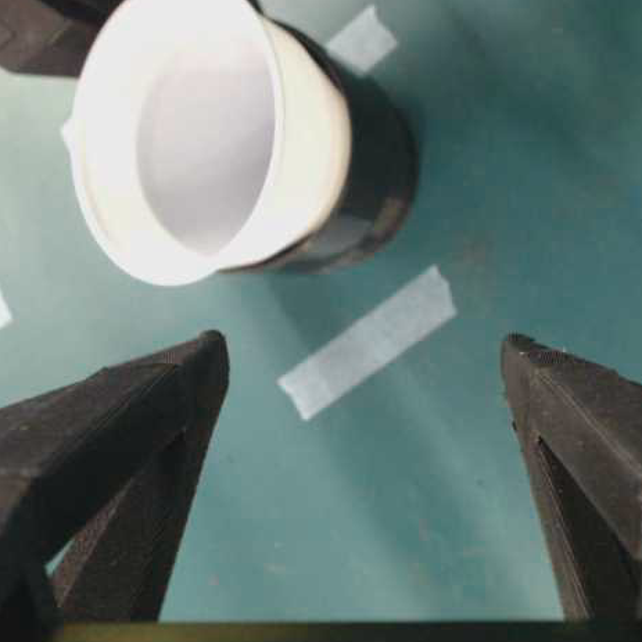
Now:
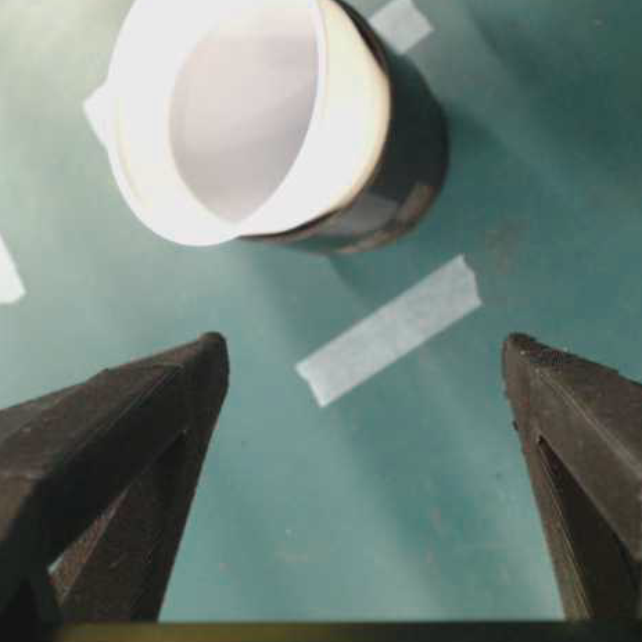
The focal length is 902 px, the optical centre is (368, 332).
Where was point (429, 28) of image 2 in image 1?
[394, 43]
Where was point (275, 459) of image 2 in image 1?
[261, 473]
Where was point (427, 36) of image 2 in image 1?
[392, 52]
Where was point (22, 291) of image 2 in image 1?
[9, 317]
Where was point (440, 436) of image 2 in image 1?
[421, 444]
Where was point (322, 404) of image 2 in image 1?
[305, 416]
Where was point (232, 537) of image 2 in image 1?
[222, 552]
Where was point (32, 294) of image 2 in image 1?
[18, 320]
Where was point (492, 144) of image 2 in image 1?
[461, 156]
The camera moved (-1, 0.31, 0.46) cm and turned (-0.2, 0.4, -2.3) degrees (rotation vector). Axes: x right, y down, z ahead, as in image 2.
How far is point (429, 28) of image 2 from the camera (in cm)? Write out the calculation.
Match in image 1: (394, 43)
Lens distortion: small
Without the rotation = (394, 43) rotated by (0.2, -0.4, 2.3) degrees = (399, 41)
Shift in x = 399 - 429 = -30 px
Pixels from centre = 399 - 368 = 31 px
Depth = (focal length * move right - pixels from centre * move ahead) / shift = (902 * (-1) - 31 * 0.46) / (-30) = (-902 - 14.26) / (-30) = -916.26 / (-30) = 30.5 cm
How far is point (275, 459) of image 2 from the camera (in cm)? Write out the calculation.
Match in image 1: (261, 473)
Lens distortion: small
Without the rotation = (261, 473) rotated by (0.2, -0.4, 2.3) degrees = (249, 465)
Shift in x = 249 - 275 = -26 px
Pixels from centre = 249 - 368 = -119 px
Depth = (focal length * move right - pixels from centre * move ahead) / shift = (902 * (-1) - (-119) * 0.46) / (-26) = (-902 - (-54.74)) / (-26) = -847.26 / (-26) = 32.6 cm
